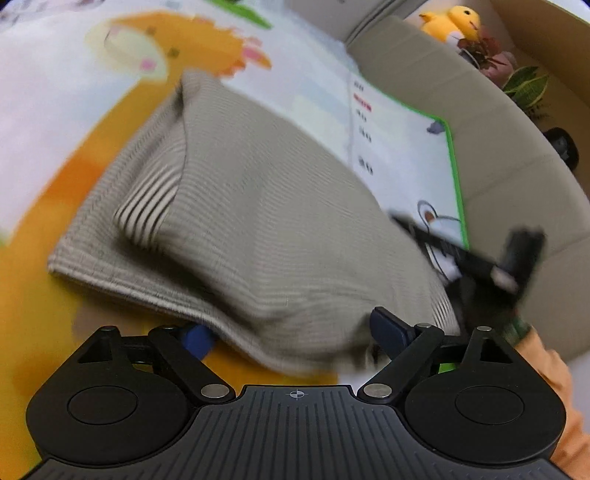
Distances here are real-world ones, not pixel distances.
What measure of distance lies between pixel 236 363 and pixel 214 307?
38 mm

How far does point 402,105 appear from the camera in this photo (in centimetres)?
64.2

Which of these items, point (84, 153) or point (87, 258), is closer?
point (87, 258)

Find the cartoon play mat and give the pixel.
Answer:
[48,147]

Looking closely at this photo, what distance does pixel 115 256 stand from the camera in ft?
0.319

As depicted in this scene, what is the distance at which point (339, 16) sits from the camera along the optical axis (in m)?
1.469

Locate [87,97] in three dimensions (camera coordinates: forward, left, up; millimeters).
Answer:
(148, 163, 116)

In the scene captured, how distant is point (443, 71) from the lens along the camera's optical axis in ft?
1.995

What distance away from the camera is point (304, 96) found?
1.230 ft

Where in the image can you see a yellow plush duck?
(453, 22)

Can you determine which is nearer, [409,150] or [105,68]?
[105,68]

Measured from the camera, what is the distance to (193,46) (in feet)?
0.863

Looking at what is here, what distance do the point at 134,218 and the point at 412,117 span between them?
70.9 cm

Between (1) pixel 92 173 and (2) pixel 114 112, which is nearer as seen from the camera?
(1) pixel 92 173

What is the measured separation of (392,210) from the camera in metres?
0.370

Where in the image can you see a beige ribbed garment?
(266, 229)

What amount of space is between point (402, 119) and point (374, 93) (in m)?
0.124

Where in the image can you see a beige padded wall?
(497,155)

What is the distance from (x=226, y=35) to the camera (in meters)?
0.319

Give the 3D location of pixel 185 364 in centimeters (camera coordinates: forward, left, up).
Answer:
(7.1, 3.2, -3.5)
